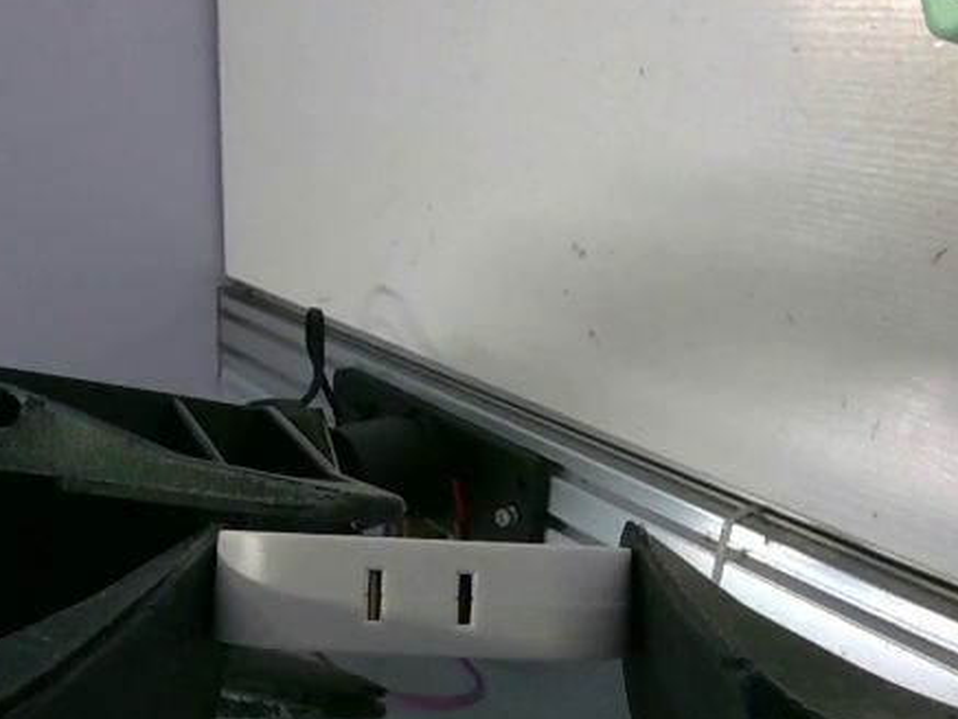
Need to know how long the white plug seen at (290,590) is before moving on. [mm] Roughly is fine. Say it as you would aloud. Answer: Sixty-two millimetres
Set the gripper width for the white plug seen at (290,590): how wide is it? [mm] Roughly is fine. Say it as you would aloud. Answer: Sixteen millimetres
